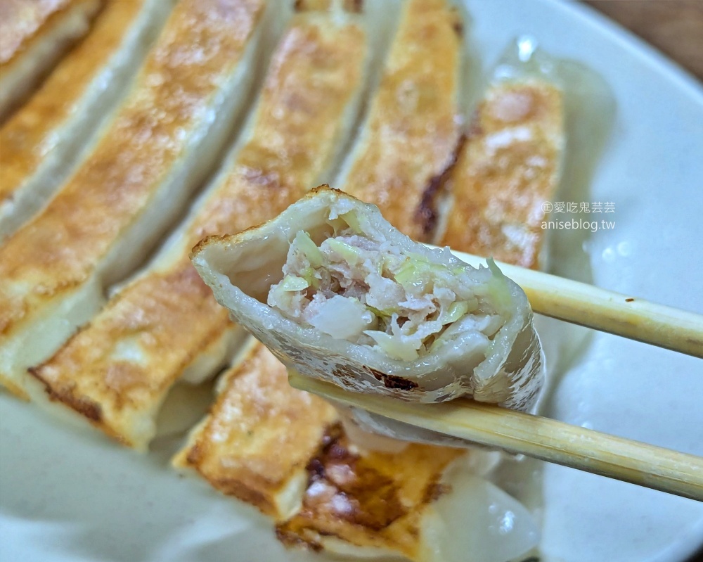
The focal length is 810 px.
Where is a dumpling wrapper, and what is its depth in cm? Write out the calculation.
Position in the image: (357, 361)
Edge pixels: (197, 246), (543, 375)
Size in pixels = √((543 - 197)² + (375 - 246)²) = 369 px
Physical size ≈ 4.3 cm
Depth = focal length × physical size / size in pixels = 810 × 4.3 / 369 = 9.4 cm
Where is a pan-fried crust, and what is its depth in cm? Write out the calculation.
Position in the image: (232, 205)
Edge pixels: (91, 420), (355, 26)
Size in pixels = √((355 - 91)² + (420 - 26)²) = 474 px
Physical size ≈ 8.4 cm
Depth = focal length × physical size / size in pixels = 810 × 8.4 / 474 = 14.4 cm
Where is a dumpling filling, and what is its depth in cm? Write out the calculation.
Position in the image: (385, 294)
Edge pixels: (284, 273), (505, 317)
Size in pixels = √((505 - 284)² + (317 - 273)²) = 225 px
Physical size ≈ 2.6 cm
Depth = focal length × physical size / size in pixels = 810 × 2.6 / 225 = 9.4 cm
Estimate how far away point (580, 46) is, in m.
0.157
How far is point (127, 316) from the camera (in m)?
0.138
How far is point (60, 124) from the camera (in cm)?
15.9
